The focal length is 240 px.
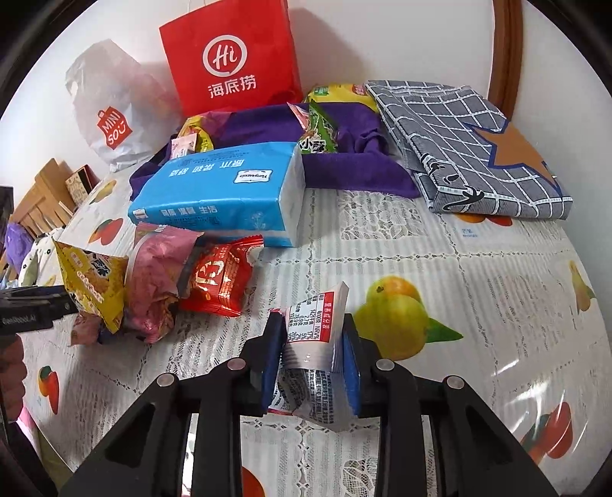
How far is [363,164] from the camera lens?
208 millimetres

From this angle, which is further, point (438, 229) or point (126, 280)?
point (438, 229)

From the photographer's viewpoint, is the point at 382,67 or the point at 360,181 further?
the point at 382,67

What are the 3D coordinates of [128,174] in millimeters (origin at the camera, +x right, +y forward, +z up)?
(-375, 356, 176)

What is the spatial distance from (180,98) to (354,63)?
358mm

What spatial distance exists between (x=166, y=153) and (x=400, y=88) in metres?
0.426

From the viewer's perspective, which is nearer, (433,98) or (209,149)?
(209,149)

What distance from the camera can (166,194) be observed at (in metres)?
0.166

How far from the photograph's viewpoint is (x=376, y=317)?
148 mm

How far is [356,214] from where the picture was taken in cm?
20.8

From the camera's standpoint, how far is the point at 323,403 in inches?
3.08

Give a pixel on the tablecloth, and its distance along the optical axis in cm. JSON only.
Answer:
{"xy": [509, 306], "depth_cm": 13.5}

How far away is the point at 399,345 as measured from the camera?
133 mm

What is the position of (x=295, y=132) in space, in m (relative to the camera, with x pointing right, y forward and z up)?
(-0.022, 0.323, 0.195)

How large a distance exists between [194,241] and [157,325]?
66 millimetres

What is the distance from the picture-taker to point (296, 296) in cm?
16.4

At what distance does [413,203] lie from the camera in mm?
213

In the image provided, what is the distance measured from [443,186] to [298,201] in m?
0.127
